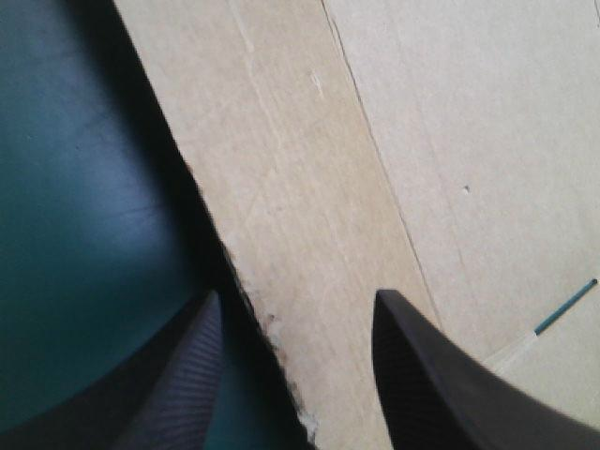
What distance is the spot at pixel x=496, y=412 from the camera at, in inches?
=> The depth is 3 in.
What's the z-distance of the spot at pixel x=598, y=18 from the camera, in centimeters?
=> Somewhere near 27 cm.
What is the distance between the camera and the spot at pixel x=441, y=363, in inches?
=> I'd say 3 in.
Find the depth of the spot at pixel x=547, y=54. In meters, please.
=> Depth: 0.25 m.
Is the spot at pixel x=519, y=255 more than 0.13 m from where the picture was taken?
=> yes
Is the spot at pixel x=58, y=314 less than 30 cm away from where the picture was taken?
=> yes
